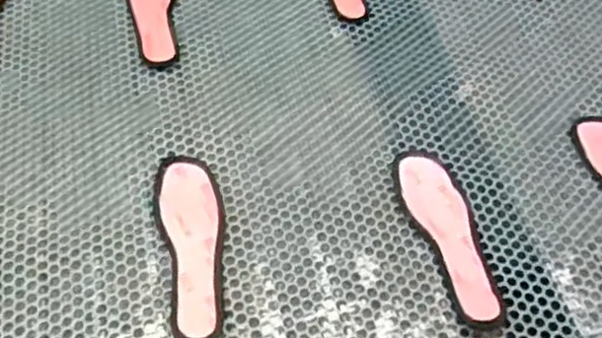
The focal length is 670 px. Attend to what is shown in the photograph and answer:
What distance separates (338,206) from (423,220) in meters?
0.107

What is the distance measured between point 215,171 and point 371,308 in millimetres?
266

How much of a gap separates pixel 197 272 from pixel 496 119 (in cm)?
46.0

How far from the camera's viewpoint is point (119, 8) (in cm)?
101.9

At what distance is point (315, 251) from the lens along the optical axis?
82.3 centimetres

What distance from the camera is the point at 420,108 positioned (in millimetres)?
943

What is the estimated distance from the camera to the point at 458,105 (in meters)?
0.946

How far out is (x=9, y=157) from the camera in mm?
881

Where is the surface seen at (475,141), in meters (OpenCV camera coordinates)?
(0.238, -0.038, 0.917)

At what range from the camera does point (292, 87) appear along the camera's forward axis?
3.108 feet

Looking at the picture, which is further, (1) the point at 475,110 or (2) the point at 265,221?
(1) the point at 475,110

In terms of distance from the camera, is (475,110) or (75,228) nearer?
(75,228)

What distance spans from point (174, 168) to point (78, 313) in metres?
0.209

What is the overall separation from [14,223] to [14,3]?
0.388 metres

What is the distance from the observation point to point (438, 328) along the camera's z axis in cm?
78.1

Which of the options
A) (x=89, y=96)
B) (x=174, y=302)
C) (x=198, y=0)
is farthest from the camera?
(x=198, y=0)

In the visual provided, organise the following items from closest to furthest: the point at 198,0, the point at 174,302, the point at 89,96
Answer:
the point at 174,302 → the point at 89,96 → the point at 198,0

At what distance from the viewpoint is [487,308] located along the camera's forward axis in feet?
2.572

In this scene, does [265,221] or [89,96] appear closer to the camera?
[265,221]

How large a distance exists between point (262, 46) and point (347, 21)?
144 millimetres

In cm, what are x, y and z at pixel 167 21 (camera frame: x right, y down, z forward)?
(-20.4, -22.5, 100.0)

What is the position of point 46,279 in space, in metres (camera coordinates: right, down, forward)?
(-0.301, 0.130, 0.790)

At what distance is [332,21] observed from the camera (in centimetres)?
102.4
